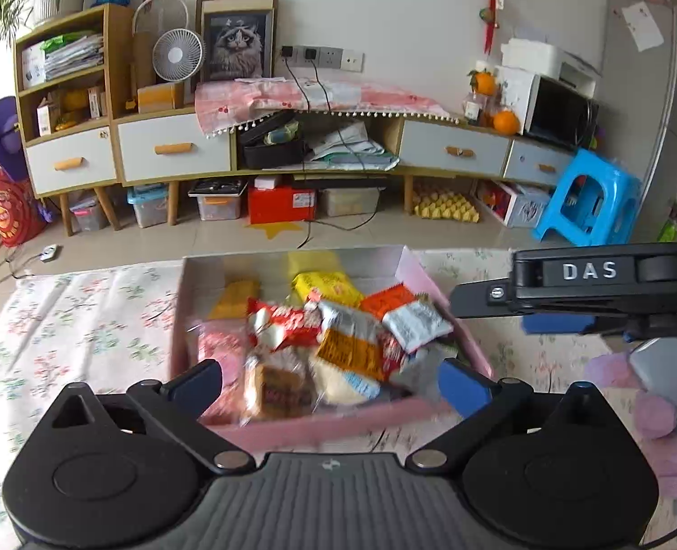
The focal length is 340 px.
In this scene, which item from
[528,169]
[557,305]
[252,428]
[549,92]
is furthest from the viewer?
[528,169]

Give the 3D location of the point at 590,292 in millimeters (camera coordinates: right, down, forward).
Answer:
(91, 5, 96)

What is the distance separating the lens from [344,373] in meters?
0.220

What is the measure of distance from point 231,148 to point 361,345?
883 mm

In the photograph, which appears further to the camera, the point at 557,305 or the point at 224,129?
the point at 224,129

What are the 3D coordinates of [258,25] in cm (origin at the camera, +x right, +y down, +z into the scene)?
(-26.8, -86.1, 89.7)

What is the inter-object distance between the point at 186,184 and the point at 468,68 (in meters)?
1.195

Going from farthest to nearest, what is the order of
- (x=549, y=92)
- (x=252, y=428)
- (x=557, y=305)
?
(x=549, y=92) > (x=252, y=428) > (x=557, y=305)

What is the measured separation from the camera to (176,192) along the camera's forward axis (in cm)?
99.7

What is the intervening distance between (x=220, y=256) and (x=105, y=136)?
848 mm

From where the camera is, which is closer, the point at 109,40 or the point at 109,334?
the point at 109,334

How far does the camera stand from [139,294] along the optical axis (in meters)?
0.325

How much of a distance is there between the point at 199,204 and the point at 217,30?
635 millimetres

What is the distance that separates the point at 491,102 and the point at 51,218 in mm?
1728

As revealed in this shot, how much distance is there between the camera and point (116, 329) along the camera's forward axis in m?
0.282

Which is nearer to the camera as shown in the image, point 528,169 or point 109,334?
point 109,334

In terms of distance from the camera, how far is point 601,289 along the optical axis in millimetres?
93

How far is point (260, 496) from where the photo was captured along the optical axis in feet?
0.159

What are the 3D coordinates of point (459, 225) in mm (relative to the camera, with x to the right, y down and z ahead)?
(474, -193, 1245)

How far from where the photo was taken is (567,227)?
1109 mm

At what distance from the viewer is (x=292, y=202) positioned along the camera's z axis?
3.549 feet

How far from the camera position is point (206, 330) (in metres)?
0.247

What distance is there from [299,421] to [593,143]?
1.681 meters
